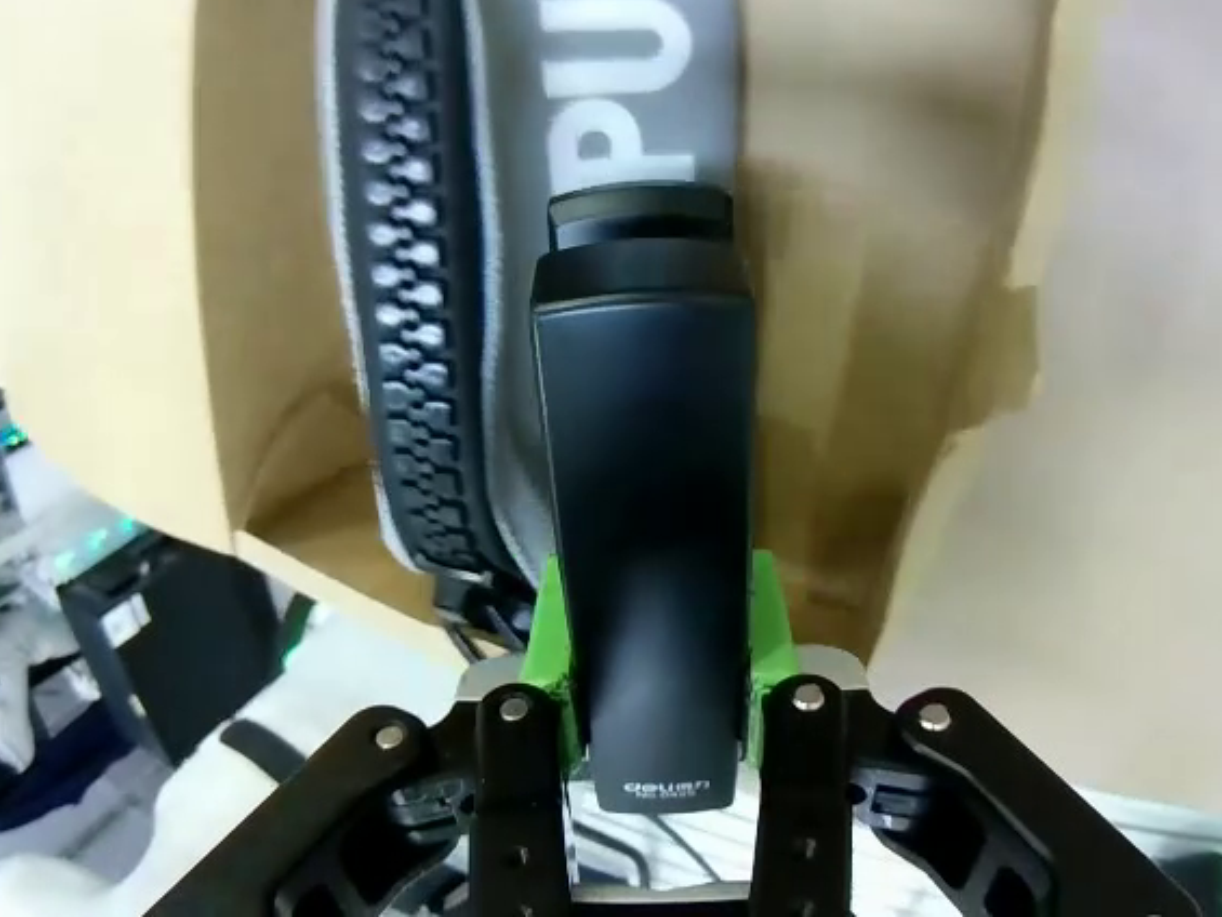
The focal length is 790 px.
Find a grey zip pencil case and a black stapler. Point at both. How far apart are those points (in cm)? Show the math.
Grey zip pencil case: at (598, 52), depth ≈ 16.8 cm
Black stapler: at (643, 466), depth ≈ 10.5 cm
Offset across the image ≈ 9.1 cm
Depth offset = 16.8 − 10.5 = 6.3 cm
Total distance = √(offset across the image² + depth offset²) = √(9.1² + 6.3²) = 11.1 cm
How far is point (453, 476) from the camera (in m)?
0.163
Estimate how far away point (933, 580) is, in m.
0.227
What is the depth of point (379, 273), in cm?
15.0
